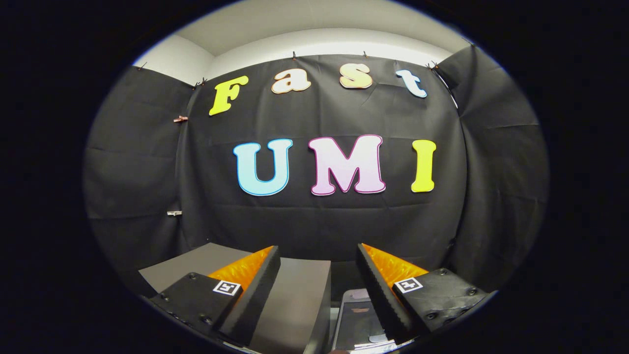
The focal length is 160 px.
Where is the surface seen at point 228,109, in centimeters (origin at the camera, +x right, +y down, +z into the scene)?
(-57.7, -51.4, 79.1)

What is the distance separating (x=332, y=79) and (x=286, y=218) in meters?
0.93

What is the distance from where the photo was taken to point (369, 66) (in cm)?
73.2

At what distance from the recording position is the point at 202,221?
2.699ft

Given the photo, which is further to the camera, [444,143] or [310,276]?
[444,143]

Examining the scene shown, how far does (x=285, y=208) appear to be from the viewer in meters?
0.78

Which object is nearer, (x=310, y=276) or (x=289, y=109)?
(x=310, y=276)

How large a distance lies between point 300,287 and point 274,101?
956 mm

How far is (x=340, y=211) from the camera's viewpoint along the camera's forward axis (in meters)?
0.76

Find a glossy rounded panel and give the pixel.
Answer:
[356, 320]

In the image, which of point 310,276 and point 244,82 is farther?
point 244,82

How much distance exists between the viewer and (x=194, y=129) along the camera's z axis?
0.81m

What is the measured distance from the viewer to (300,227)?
77.1 centimetres

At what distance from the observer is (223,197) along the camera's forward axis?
802 mm

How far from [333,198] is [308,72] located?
876mm

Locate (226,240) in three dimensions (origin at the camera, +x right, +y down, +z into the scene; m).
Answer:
(-0.590, 0.445, 0.806)

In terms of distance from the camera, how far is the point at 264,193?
78.3 cm

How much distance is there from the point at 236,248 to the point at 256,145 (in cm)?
72.1
